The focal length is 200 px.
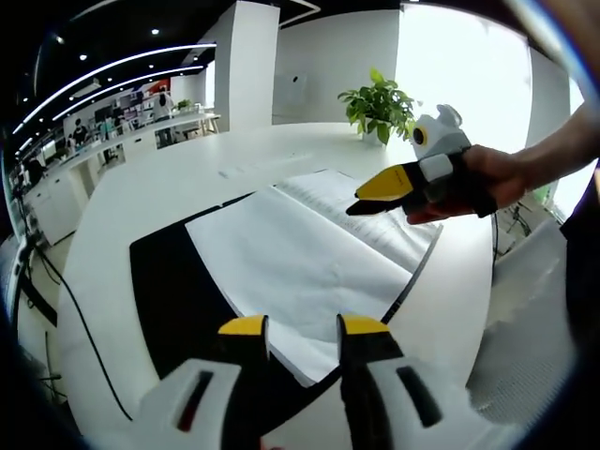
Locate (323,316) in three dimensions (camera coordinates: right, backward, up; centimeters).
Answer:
(2.1, -18.1, -9.1)

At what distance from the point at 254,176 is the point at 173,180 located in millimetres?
221

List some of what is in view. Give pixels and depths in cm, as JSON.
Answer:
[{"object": "blank page", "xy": [281, 266], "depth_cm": 23.2}, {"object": "potted plant", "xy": [379, 108], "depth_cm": 69.7}]

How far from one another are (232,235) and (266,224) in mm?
55

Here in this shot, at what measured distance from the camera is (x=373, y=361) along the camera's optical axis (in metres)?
0.061

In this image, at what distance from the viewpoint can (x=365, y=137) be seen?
2.749 feet

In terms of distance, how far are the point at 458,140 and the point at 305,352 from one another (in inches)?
11.06

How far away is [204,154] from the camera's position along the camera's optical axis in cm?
59.6

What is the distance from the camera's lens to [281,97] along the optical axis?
9.766ft

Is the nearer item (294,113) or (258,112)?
(258,112)

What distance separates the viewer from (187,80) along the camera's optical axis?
4.344 meters

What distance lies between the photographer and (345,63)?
2061mm

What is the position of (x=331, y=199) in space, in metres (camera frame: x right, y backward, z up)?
(0.053, -0.354, 0.047)

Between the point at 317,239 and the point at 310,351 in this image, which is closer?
the point at 310,351

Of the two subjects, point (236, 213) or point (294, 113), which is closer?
point (236, 213)

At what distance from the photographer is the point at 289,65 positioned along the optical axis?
2.604m

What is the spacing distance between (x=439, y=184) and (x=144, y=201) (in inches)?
20.75

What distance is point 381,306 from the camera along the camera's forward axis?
0.190m
